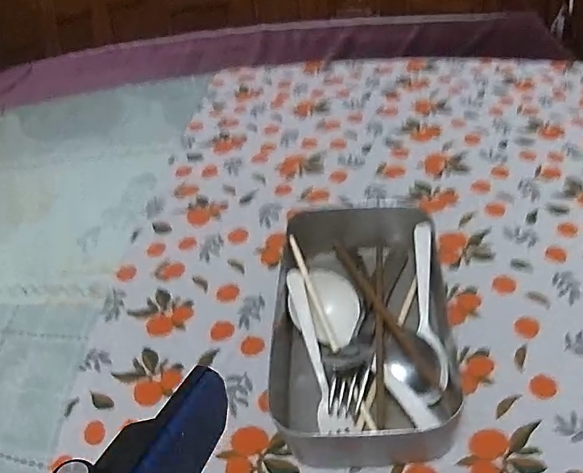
Q1. For this image, is the point at x=10, y=141 less than 50 inches away from the camera?
A1. Yes.

Q2. What distance separates the point at x=78, y=414 from the camera (inches)?
A2. 14.5 inches.

Q3. Is the camera closer to the point at x=346, y=41 than to the point at x=554, y=323?
A3. No.

